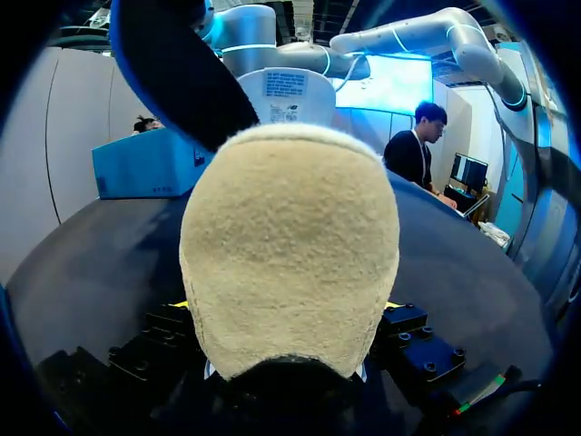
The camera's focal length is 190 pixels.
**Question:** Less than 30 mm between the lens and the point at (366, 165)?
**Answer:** Nope

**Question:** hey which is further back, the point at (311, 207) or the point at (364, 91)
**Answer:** point at (364, 91)

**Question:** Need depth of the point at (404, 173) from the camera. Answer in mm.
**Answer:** 1007

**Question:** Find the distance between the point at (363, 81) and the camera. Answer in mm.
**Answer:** 1370

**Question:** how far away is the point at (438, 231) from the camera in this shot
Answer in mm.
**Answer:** 257

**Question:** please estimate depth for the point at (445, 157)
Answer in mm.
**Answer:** 1721

